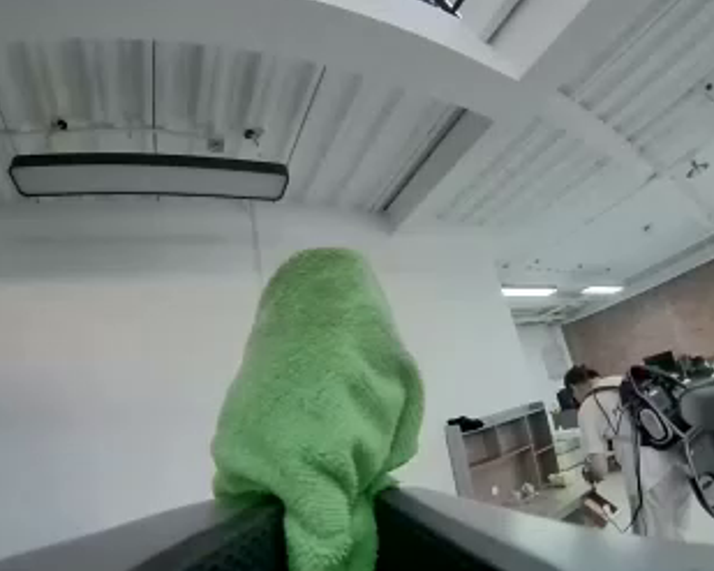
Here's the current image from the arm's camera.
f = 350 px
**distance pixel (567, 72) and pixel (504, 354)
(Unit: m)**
1.873 m

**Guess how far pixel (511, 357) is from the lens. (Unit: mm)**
2518 mm

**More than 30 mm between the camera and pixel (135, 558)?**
yep

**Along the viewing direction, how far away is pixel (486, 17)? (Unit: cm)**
138.1 cm

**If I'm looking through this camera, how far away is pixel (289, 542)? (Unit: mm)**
83 mm

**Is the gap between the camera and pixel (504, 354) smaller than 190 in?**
yep

